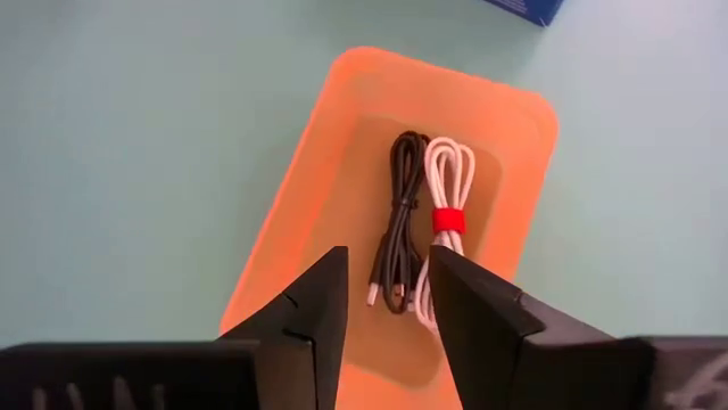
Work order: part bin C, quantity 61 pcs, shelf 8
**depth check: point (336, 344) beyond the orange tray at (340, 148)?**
No.

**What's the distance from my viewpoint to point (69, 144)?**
The depth is 306 millimetres.

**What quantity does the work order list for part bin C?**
The work order lists a quantity of 61 pcs.

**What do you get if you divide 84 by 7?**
Dividing 84 by 7 gives 12.

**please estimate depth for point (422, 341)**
It's about 234 millimetres away.

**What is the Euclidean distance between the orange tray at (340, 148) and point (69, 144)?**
About 234 millimetres.

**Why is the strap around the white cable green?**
It's red, not green.

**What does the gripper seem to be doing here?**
It seems to be reaching into a container to pick up or put down a bundled cable.

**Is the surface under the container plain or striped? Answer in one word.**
Plain

